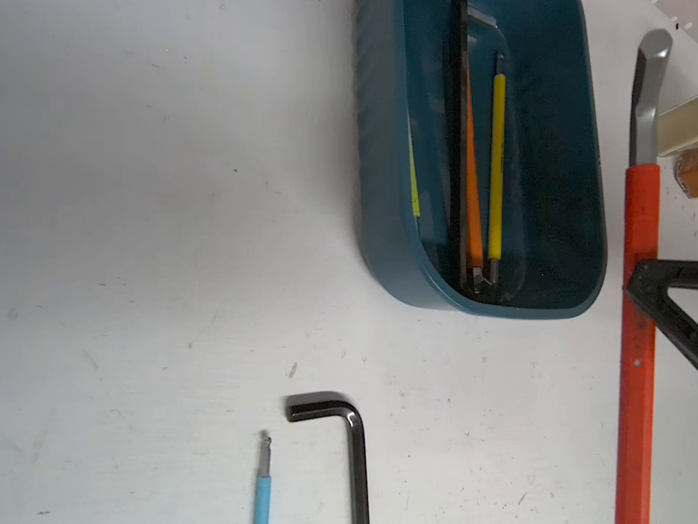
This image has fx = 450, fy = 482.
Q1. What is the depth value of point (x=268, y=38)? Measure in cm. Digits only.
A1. 27.2

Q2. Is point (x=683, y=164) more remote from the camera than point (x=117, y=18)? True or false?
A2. True

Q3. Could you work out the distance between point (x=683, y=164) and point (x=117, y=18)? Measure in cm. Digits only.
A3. 53.9

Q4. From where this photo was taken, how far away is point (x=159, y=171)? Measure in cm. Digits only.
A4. 22.9

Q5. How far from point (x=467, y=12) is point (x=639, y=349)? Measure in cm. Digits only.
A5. 27.3

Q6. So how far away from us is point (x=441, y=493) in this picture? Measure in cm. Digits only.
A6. 26.0

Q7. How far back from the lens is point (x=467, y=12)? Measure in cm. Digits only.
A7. 34.5

